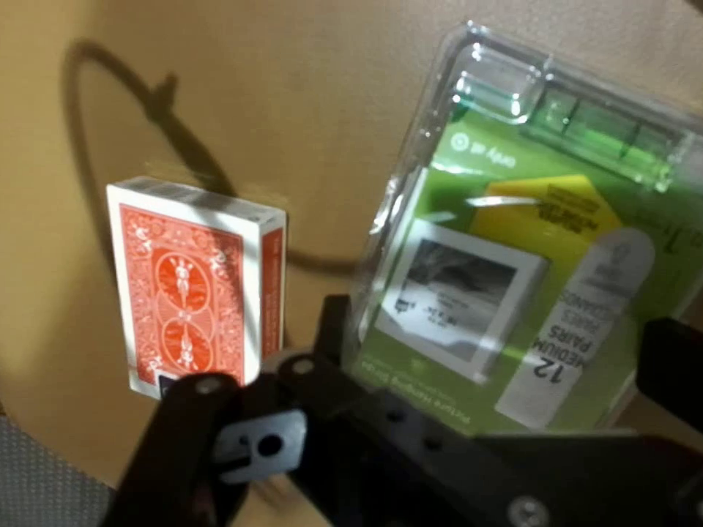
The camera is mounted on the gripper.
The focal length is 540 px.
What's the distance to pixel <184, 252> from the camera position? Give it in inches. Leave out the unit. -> 7.9
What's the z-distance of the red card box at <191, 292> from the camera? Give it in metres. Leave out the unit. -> 0.208
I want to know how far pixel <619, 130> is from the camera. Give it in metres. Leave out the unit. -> 0.140
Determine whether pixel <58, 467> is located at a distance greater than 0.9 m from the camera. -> Yes
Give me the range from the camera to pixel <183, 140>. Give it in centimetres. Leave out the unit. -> 22.1
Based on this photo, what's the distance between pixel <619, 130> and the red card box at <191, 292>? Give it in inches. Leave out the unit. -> 6.1
